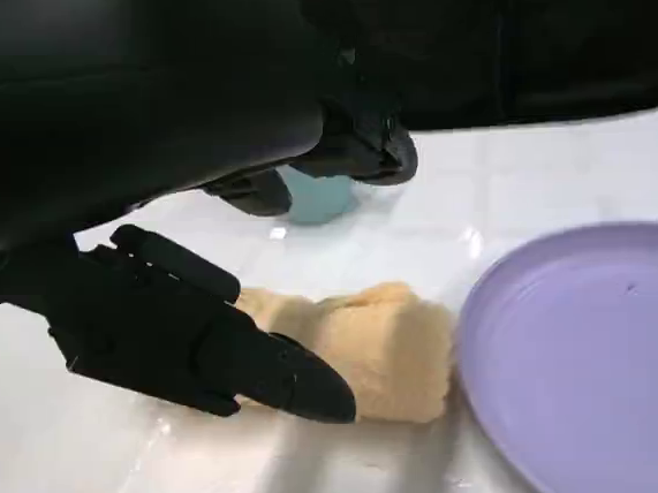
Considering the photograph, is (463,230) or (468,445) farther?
(463,230)

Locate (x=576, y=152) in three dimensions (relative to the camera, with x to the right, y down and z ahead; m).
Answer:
(0.220, -0.084, 0.402)

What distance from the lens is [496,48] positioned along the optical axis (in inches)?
29.25

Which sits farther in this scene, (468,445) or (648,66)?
(648,66)

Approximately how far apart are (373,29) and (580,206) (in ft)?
1.898

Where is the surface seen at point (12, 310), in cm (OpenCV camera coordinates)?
(-28.5, 5.8, 40.3)

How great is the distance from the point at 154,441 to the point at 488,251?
0.250 metres

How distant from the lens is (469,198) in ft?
1.249

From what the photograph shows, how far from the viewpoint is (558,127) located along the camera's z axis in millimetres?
444

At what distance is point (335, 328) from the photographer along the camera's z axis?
0.726 feet

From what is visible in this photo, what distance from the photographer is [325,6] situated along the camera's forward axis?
0.799 meters

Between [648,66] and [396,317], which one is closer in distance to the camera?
[396,317]

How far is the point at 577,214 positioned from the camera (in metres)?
0.334

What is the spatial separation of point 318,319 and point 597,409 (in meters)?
0.140

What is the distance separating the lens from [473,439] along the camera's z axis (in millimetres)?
217

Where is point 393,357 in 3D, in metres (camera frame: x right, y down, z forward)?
(0.030, 0.052, 0.209)

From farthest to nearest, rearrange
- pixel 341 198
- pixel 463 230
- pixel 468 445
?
pixel 341 198
pixel 463 230
pixel 468 445

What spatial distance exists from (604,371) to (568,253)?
0.083 meters

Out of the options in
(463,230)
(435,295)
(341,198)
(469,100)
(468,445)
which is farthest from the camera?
(469,100)

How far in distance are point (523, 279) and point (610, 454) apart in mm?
110

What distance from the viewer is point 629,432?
20.0 cm

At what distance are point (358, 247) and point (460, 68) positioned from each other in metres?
0.557

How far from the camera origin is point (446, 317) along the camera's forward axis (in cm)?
23.0
